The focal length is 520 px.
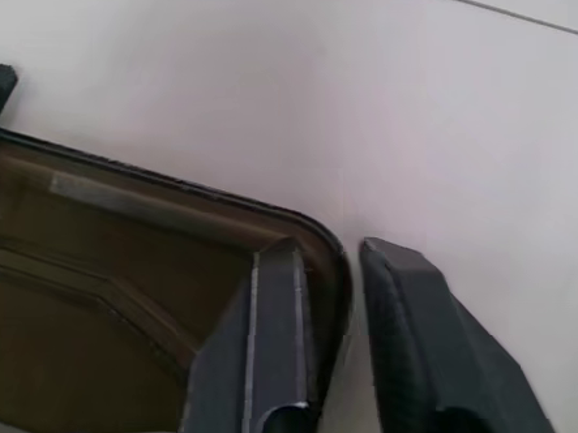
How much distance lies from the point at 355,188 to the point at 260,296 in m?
0.047

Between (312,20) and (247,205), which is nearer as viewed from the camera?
(247,205)

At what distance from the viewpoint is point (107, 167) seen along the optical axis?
0.102 meters

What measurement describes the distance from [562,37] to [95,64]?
0.377ft

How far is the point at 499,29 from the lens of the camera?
0.433 ft

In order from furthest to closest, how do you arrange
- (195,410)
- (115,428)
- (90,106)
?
(90,106)
(115,428)
(195,410)

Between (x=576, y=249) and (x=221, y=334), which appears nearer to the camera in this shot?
(x=221, y=334)

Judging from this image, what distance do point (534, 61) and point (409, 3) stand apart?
3.4 cm

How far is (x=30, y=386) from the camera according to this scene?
0.094m

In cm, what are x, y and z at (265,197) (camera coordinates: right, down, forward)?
(-0.5, -0.4, 11.1)

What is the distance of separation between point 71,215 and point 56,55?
4.6 centimetres

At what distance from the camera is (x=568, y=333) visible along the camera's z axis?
0.348ft

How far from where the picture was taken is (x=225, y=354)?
2.53 inches

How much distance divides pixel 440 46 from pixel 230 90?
52mm

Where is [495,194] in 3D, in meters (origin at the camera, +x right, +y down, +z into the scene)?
(0.045, -0.005, 0.115)

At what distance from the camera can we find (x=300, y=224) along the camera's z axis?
9.8 centimetres

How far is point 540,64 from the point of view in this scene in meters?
0.129

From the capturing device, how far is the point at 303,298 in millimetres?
73

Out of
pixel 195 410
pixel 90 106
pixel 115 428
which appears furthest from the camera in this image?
pixel 90 106

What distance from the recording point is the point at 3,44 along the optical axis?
0.402 ft

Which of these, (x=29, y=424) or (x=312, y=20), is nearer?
(x=29, y=424)

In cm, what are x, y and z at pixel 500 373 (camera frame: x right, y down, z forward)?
(2.6, 1.9, 6.4)
